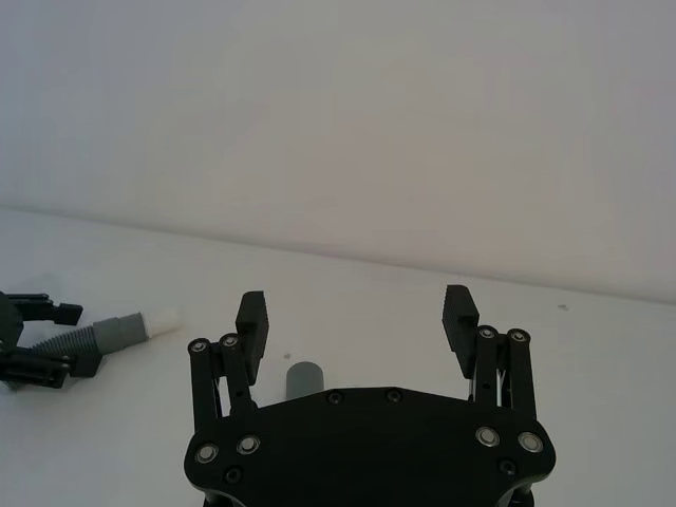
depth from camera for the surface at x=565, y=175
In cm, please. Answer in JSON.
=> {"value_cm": 44}
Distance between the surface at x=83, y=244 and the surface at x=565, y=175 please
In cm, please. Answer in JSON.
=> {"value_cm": 59}
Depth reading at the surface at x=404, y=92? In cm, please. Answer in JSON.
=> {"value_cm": 43}
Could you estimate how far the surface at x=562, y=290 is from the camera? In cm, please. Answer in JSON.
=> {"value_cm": 48}
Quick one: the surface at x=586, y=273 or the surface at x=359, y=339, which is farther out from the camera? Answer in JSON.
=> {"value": "surface at x=586, y=273"}
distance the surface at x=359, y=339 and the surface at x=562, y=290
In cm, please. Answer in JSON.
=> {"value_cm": 25}
